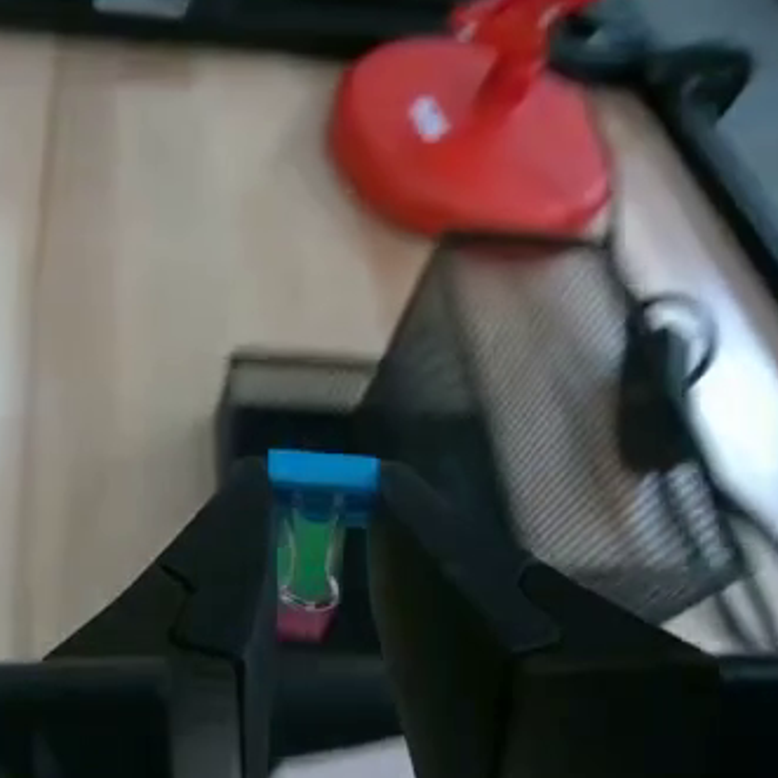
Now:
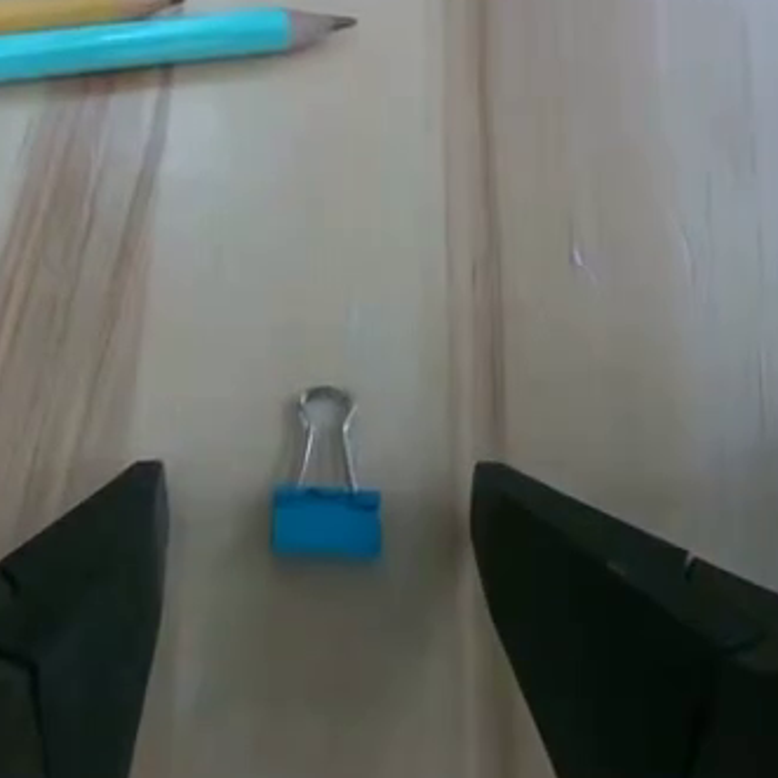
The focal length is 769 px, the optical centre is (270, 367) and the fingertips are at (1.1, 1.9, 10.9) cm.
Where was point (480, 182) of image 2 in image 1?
[28, 348]
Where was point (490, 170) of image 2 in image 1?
[33, 343]
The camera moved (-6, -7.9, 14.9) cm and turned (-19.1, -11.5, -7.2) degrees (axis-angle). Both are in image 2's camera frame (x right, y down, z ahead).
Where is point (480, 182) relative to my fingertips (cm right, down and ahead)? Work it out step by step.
In image 1: (28, 348)
Lens distortion: small
Corrected for the turn = (28, 348) rotated by (19.1, 11.5, 7.2) degrees = (200, 63)
Disparity in x = 200 - 480 = -280 px
Pixels from centre = 200 - 270 = -70 px
Depth = (focal length * move right - pixels from centre * move ahead) / disparity = (769 * (-6) - (-70) * 14.9) / (-280) = (-4614 - (-1043)) / (-280) = -3571 / (-280) = 12.8 cm
Right of the camera = (x - centre x) * depth / focal length = (480 - 270) * 12.8 / 769 = 3.5 cm
Down from the camera = (y - centre y) * depth / focal length = (182 - 367) * 12.8 / 769 = -3.1 cm
From the fingertips = (right, down, depth) - fingertips = (3.5, -3.1, 12.8) - (1.1, 1.9, 10.9) = (2.4, -5.0, 1.9) cm
Between the fingers? no
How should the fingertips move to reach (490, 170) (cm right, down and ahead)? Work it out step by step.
In image 1: (33, 343)
Lens distortion: small
Corrected for the turn = (33, 343) rotated by (19.1, 11.5, 7.2) degrees = (206, 58)
Disparity in x = 206 - 490 = -284 px
Pixels from centre = 206 - 270 = -64 px
Depth = (focal length * move right - pixels from centre * move ahead) / disparity = (769 * (-6) - (-64) * 14.9) / (-284) = (-4614 - (-953.6)) / (-284) = -3660.4 / (-284) = 12.9 cm
Right of the camera = (x - centre x) * depth / focal length = (490 - 270) * 12.9 / 769 = 3.7 cm
Down from the camera = (y - centre y) * depth / focal length = (170 - 367) * 12.9 / 769 = -3.3 cm
From the fingertips = (right, down, depth) - fingertips = (3.7, -3.3, 12.9) - (1.1, 1.9, 10.9) = (2.6, -5.2, 2.0) cm
Between the fingers? no
